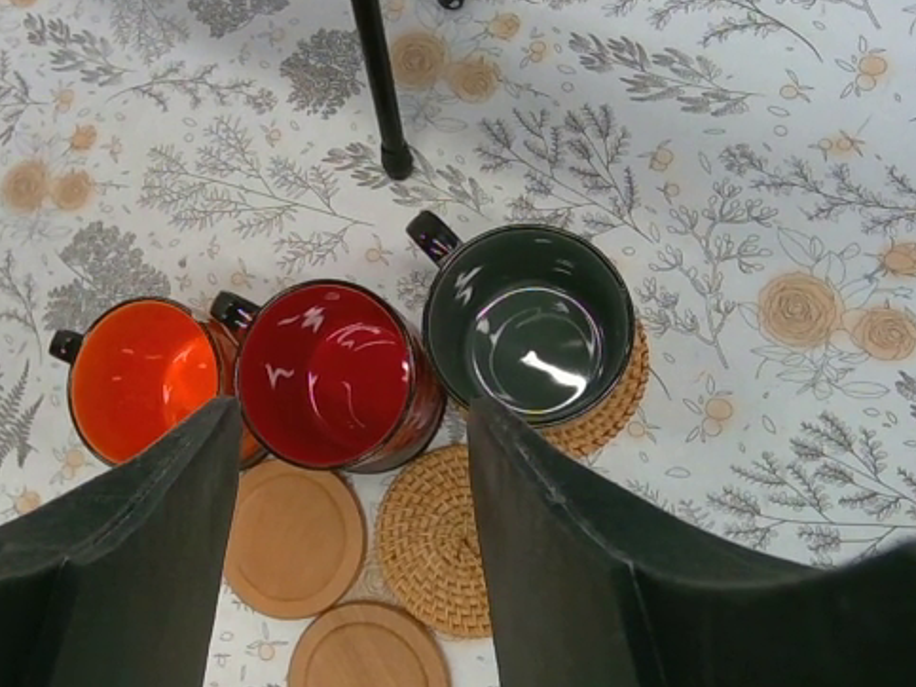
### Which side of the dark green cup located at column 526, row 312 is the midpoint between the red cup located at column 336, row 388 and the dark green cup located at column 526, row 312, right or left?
Left

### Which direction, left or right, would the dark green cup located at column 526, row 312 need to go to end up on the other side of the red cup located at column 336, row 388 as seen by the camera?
Left

